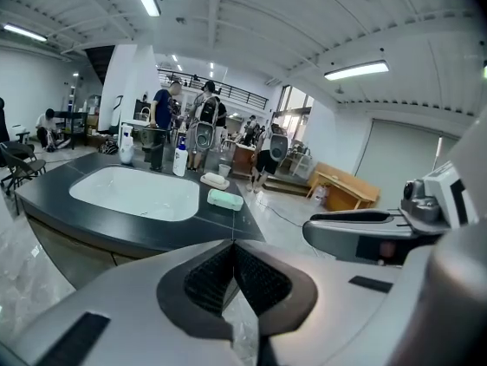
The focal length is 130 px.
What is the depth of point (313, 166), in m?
3.721
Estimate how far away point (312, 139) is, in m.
3.968
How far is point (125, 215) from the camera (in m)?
0.265
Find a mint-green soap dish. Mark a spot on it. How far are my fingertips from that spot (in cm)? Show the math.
Where the fingertips would meet: at (240, 236), depth ≈ 11.0 cm
Mint-green soap dish: at (224, 199), depth ≈ 43.6 cm
Ahead = object depth - fingertip depth = 43.6 - 11.0 = 32.6 cm
Right of the fingertips ≈ -3.2 cm
Down from the fingertips ≈ 2.5 cm
Total distance = √(ahead² + right² + down²) = √(32.6² + (-3.2)² + 2.5²) = 32.9 cm
